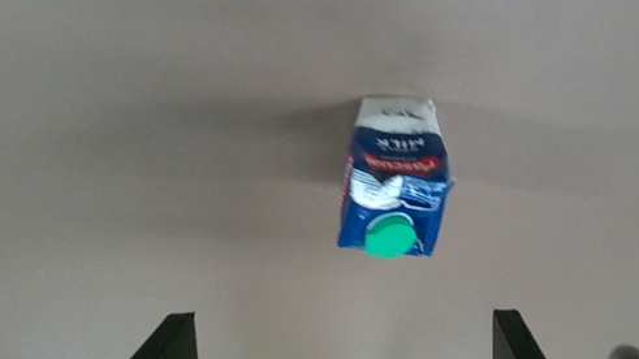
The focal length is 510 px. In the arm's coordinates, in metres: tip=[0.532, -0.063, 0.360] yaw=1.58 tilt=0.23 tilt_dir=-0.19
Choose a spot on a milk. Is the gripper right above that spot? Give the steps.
Milk: pixel (397, 174)
Where the gripper would land: (379, 76)
Gap right in the image ≈ 0.018 m
Gap up in the image ≈ -0.024 m
Image right, in the arm's axes = (cos(yaw), sin(yaw)) = (cos(1.58), sin(1.58)) = (-0.009, 1.000)
Image up, in the arm's axes = (-sin(yaw), cos(yaw)) = (-1.000, -0.009)
Move = gap right · image right + gap up · image up = 0.018 · (-0.009, 1.000) + (-0.024) · (-1.000, -0.009) = (0.024, 0.018) m
Goal = tip + move = (0.532, -0.063) + (0.024, 0.018) = (0.556, -0.045) m
Length of the move = √(0.024² + 0.018²) = 0.030 m
Lined up (within 0.02 m)? 0.030 ≥ 0.02, so no
